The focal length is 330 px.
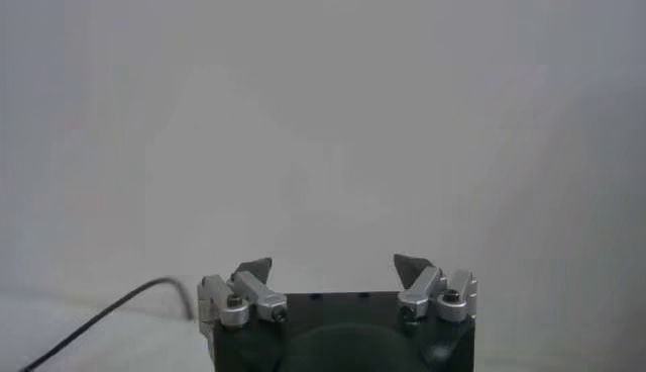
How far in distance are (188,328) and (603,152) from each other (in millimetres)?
598

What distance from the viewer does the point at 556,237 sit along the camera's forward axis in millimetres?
418

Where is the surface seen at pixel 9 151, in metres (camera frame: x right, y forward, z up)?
(-0.490, 0.511, 0.063)

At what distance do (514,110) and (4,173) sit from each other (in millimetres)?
749

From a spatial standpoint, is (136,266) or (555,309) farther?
(136,266)

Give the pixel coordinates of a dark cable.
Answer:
(92, 320)

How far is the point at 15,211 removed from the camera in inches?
21.16

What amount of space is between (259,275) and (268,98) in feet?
0.988

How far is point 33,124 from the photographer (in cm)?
49.4

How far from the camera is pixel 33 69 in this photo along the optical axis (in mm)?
473

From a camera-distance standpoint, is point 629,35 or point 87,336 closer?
point 629,35

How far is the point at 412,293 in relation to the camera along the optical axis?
0.510ft

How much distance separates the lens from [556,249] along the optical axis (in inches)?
16.56

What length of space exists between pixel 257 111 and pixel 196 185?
142mm

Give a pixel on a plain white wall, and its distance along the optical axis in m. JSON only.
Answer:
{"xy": [323, 121], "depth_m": 0.432}

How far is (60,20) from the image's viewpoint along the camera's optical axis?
0.450 meters

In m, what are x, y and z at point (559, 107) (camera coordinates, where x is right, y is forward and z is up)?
(0.277, 0.389, 0.099)

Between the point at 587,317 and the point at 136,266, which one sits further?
the point at 136,266

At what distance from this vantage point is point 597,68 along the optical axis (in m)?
0.375
